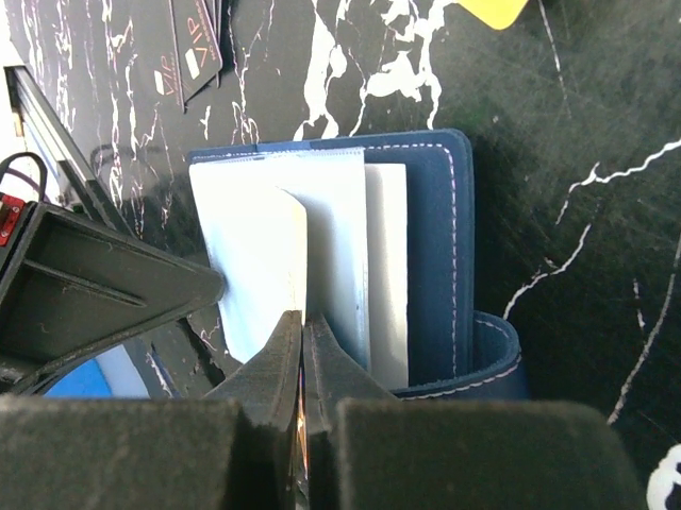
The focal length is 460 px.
(1) Camera-wise, the spot at (329,172) or the spot at (469,37), which is closer?
Options: the spot at (469,37) | the spot at (329,172)
Solution: the spot at (469,37)
(2) please estimate depth for the spot at (561,214)
Options: 0.053 metres | 0.100 metres
Solution: 0.100 metres
(3) Who's closer to the camera, the spot at (301,100) or the spot at (468,176)?
Options: the spot at (468,176) | the spot at (301,100)
Solution: the spot at (468,176)
(4) What's the depth to the spot at (304,279)?
Options: 0.033 metres | 0.067 metres | 0.137 metres
Solution: 0.137 metres
(5) the depth at the spot at (524,103)?
Options: 0.101 metres | 0.047 metres
Solution: 0.101 metres
